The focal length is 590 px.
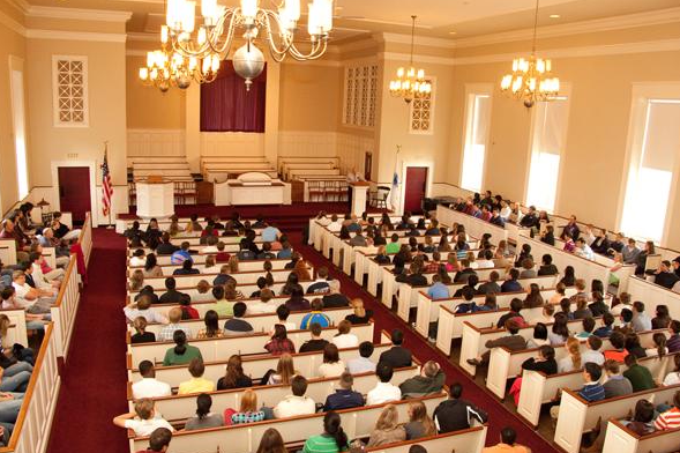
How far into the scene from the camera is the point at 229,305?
8800mm

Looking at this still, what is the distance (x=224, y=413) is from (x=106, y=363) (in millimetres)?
3730

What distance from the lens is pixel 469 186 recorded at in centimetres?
2057

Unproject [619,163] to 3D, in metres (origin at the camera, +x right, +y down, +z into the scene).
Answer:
(6.75, -1.52, 14.19)

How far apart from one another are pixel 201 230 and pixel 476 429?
30.6ft

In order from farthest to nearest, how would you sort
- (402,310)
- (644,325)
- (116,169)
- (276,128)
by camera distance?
1. (276,128)
2. (116,169)
3. (402,310)
4. (644,325)

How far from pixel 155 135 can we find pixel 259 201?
569cm

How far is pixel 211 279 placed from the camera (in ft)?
35.2

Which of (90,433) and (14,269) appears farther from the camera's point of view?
(14,269)

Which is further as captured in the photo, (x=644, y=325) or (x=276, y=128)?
(x=276, y=128)

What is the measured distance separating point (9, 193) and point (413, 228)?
32.0 ft

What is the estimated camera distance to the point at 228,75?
22618 mm

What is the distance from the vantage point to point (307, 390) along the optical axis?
22.2 ft

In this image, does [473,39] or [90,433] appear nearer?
[90,433]

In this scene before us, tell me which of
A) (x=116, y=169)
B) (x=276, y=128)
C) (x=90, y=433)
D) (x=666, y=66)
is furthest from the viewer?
(x=276, y=128)

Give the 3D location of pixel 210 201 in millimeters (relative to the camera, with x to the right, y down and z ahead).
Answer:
(-4527, -869, 20609)

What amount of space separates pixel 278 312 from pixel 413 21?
37.5 ft

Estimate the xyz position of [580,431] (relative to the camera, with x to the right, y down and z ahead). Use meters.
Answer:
(2.76, 2.36, 6.75)

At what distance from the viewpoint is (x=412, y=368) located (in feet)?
23.7

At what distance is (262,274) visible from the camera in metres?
10.8

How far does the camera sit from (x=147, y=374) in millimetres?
6194

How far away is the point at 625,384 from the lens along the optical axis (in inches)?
270

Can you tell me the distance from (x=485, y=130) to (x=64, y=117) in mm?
13100
